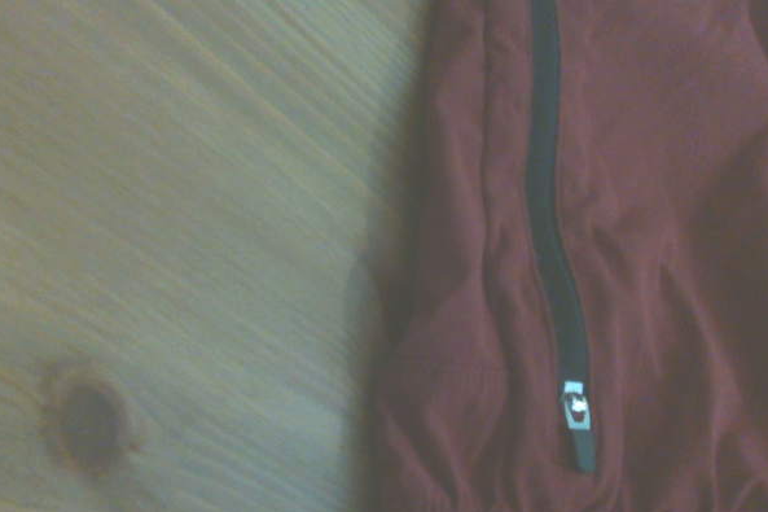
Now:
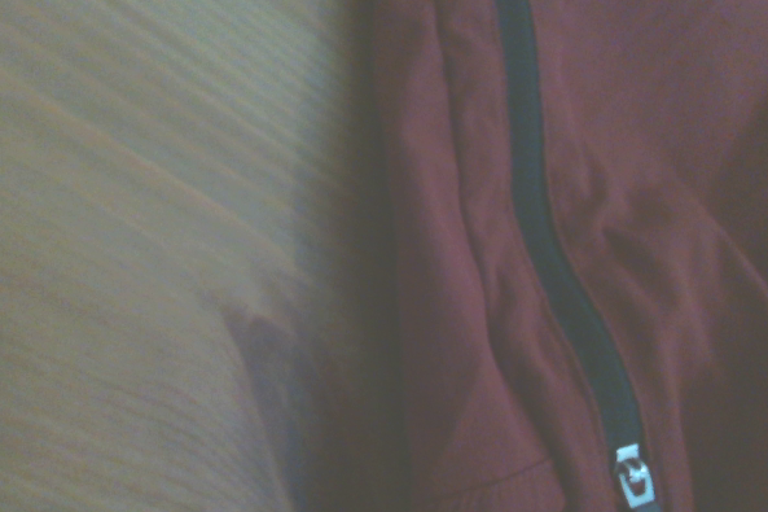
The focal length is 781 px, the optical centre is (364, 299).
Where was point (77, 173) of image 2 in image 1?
[281, 156]
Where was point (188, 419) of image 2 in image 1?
[339, 346]
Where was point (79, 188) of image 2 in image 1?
[282, 167]
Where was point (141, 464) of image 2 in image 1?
[306, 373]
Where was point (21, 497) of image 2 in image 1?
[228, 380]
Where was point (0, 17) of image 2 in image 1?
[243, 40]
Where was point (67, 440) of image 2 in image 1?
[261, 345]
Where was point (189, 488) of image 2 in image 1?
[336, 397]
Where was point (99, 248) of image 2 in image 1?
[291, 212]
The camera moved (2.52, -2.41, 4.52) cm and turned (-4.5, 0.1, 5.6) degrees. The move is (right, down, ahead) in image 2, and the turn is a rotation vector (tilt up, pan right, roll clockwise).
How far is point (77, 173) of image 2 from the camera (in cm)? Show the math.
Same point in image 1: (281, 156)
Lens distortion: small
Corrected for the turn = (281, 156) rotated by (4.5, -0.1, -5.6) degrees = (261, 101)
Shift in x = 261 - 77 = 184 px
Pixels from centre = 261 - 364 = -103 px
Depth = (focal length × move right - pixels from centre × move ahead) / shift = (781 × 2.52 - (-103) × 4.52) / 184 = (1968.12 - (-465.56)) / 184 = 2433.68 / 184 = 13.2 cm
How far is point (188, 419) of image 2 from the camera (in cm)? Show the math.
Same point in image 1: (339, 346)
Lens distortion: small
Corrected for the turn = (339, 346) rotated by (4.5, -0.1, -5.6) degrees = (339, 287)
Shift in x = 339 - 188 = 151 px
Pixels from centre = 339 - 364 = -25 px
Depth = (focal length × move right - pixels from centre × move ahead) / shift = (781 × 2.52 - (-25) × 4.52) / 151 = (1968.12 - (-113)) / 151 = 2081.12 / 151 = 13.8 cm
